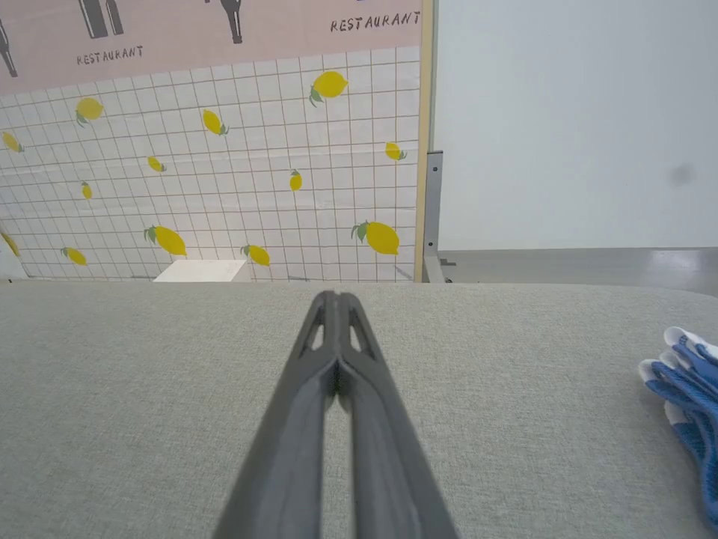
Q1. How far away does the point at column 42, row 389 sit from the point where this was shot?
A1. Close to 11.2 in.

Q2. How far away does the point at column 148, row 150 sit from the point where this was shot?
A2. Estimated at 34.0 in.

Q3. How far away does the point at column 574, row 385 sit from the point where this was shot?
A3. About 11.3 in.

Q4. the depth at the point at column 463, row 428?
A4. 9.9 in or so.

Q5. The point at column 148, row 150 is how far from the point at column 574, row 385?
A5. I get 38.2 in.

Q6. what is distance of the point at column 60, row 168 to the camera
A6. Around 35.5 in.

Q7. Next, the distance between the point at column 654, row 239 and the point at column 60, row 168.
A7. approx 63.8 in

Q8. Which of the point at column 66, row 512 or the point at column 654, row 239 is the shorter distance from the camera?
A8. Looks like the point at column 66, row 512.

